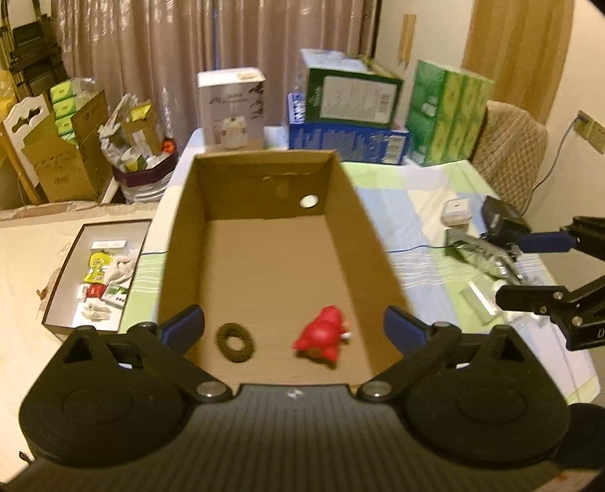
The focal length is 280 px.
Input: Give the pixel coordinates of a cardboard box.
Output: (373, 242)
